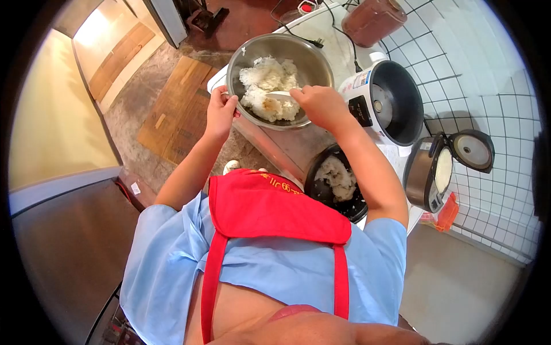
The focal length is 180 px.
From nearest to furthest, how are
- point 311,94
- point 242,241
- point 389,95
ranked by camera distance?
point 242,241 → point 311,94 → point 389,95

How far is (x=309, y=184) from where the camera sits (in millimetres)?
419

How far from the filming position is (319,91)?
0.303 metres

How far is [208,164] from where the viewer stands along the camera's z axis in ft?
1.117

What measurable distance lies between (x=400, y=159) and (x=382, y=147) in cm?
12.1

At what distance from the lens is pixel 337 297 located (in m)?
0.162

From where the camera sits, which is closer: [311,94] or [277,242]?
[277,242]

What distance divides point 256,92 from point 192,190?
0.921 ft

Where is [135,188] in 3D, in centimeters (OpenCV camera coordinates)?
(-114.1, 10.1, 107.3)

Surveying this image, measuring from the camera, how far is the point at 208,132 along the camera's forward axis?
1.100 ft

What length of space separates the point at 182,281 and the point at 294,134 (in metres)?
0.442

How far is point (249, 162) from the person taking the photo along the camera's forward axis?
4.268ft

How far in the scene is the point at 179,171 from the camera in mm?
312

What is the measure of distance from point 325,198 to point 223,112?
0.405 metres

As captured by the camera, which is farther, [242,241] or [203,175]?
[203,175]

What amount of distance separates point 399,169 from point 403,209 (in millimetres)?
423

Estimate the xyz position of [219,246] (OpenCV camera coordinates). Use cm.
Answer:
(-6.7, 8.3, 18.6)

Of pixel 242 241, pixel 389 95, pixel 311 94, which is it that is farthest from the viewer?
pixel 389 95

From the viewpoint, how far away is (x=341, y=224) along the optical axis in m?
0.256

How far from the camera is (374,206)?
291 millimetres

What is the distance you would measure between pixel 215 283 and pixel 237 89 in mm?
473

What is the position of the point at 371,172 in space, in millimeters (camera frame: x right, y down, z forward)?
(172, -7, 287)

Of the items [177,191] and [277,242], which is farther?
[177,191]
